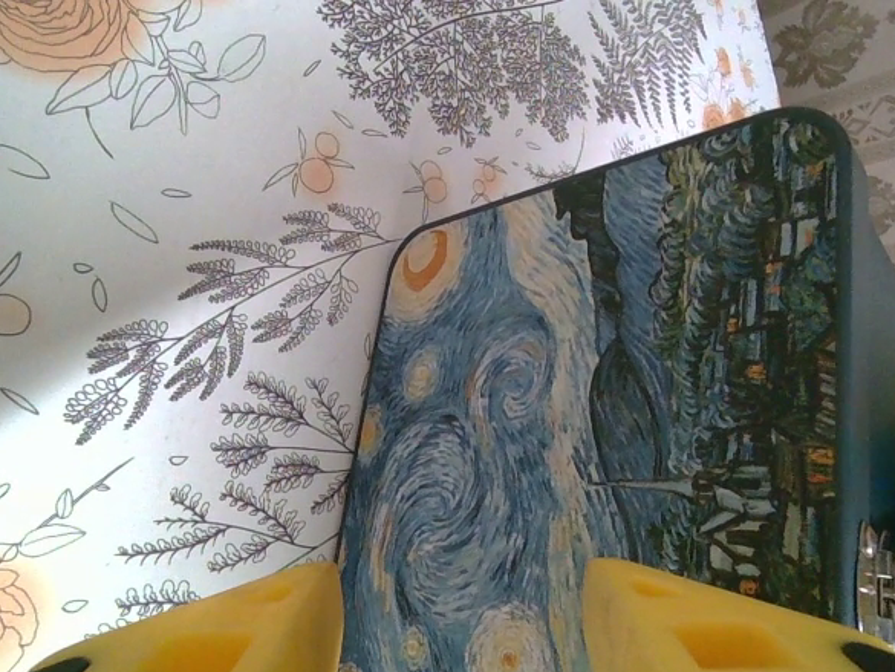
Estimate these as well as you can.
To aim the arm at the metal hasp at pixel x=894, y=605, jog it 3 in right and 1 in down.
